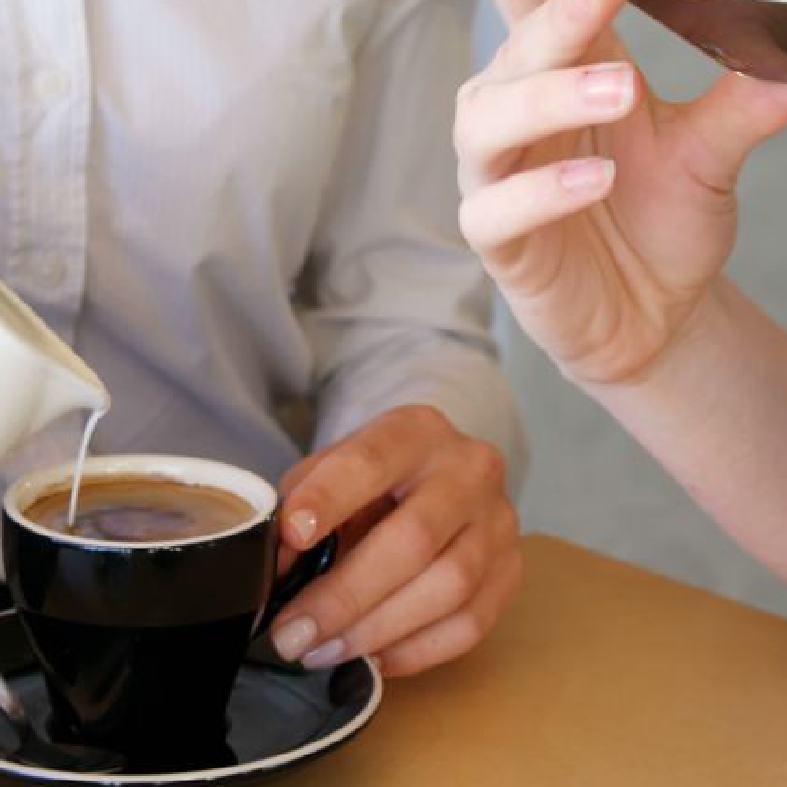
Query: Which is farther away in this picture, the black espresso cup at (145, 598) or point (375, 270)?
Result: point (375, 270)
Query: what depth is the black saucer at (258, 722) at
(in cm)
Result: around 93.6 cm
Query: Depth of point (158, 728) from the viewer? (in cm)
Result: around 91.0 cm
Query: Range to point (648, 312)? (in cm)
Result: around 96.9 cm
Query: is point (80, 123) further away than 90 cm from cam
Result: yes
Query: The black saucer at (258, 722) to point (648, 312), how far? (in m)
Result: around 0.181 m
